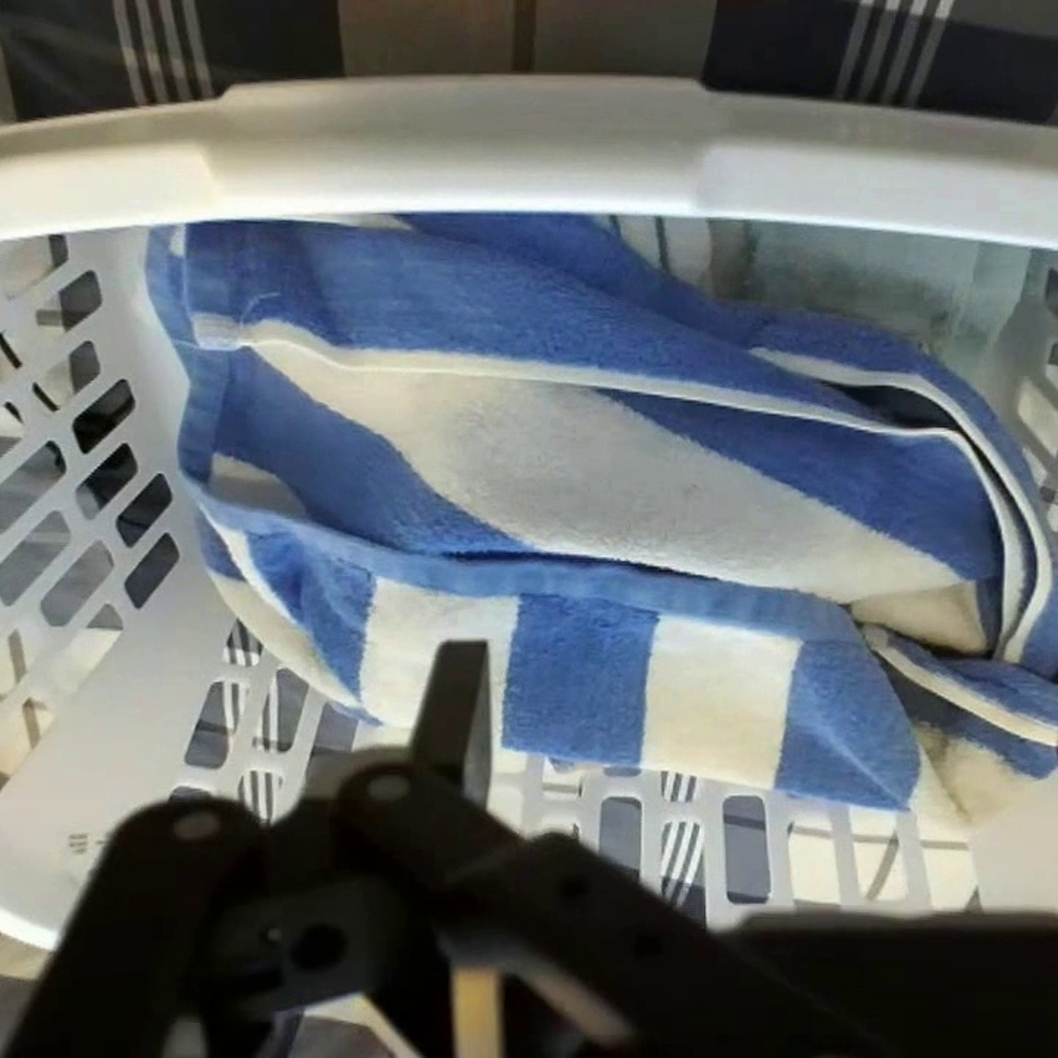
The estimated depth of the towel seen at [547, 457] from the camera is 43.8 centimetres.
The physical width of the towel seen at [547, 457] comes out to 23.2 centimetres.
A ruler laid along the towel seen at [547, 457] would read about 39.4 centimetres.
